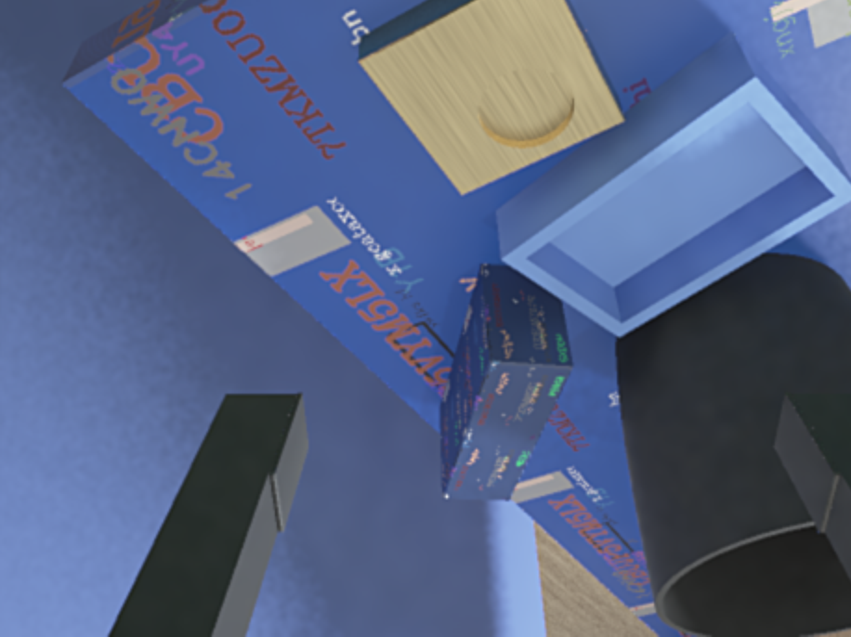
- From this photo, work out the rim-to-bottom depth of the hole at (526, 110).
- Approx. 0.4 cm
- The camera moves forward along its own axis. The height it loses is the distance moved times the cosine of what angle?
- Approx. 51 deg
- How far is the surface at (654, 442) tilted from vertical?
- Approx. 2 deg
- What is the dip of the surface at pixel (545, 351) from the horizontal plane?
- Approx. 90 deg
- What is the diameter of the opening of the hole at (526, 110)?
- Approx. 3.2 cm
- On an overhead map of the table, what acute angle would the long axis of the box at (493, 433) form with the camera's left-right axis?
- Approx. 82 deg
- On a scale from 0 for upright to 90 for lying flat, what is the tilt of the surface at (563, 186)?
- Approx. 0 deg
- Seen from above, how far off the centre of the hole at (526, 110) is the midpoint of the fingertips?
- Approx. 5.9 cm
